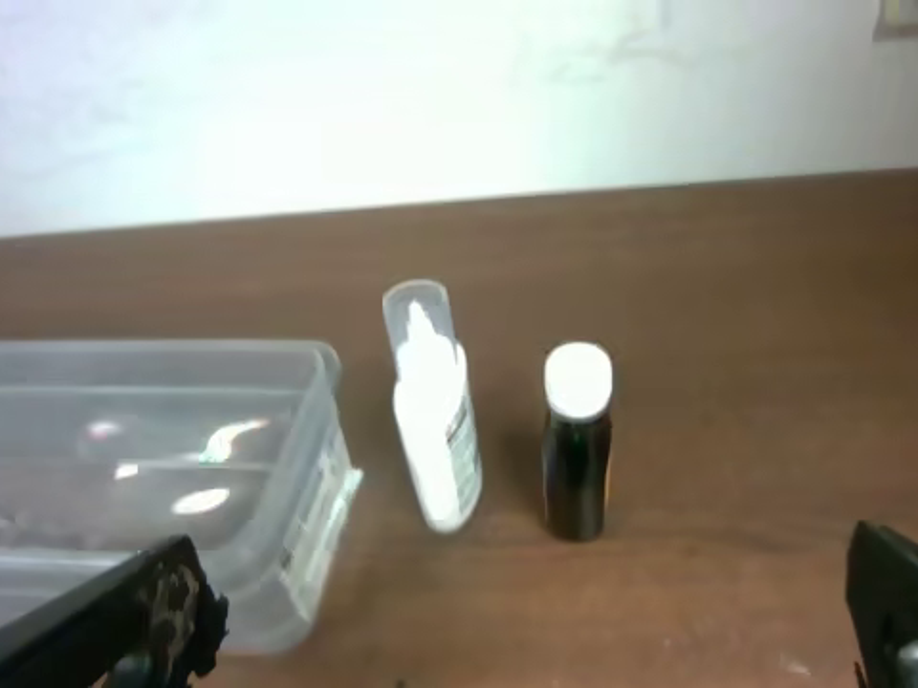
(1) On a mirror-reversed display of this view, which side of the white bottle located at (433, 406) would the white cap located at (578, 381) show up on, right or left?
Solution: left
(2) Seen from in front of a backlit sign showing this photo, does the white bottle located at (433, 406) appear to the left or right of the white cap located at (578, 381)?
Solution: left
